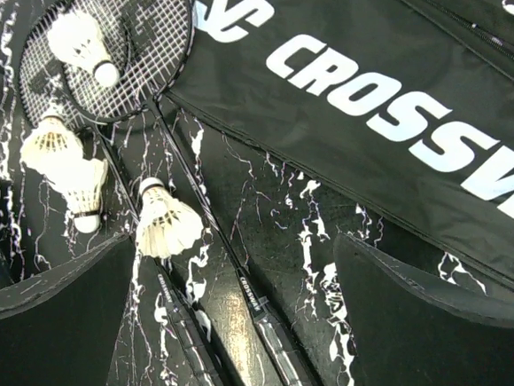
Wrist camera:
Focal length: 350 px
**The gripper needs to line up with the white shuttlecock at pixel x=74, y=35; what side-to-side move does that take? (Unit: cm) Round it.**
I'd say 18 centimeters to the left.

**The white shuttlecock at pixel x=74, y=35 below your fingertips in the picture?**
No.

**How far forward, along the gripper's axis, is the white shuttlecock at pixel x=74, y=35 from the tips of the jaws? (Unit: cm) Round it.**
About 31 centimeters along the axis.

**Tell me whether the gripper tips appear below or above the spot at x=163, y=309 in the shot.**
The gripper tips appear above the spot at x=163, y=309 in the shot.

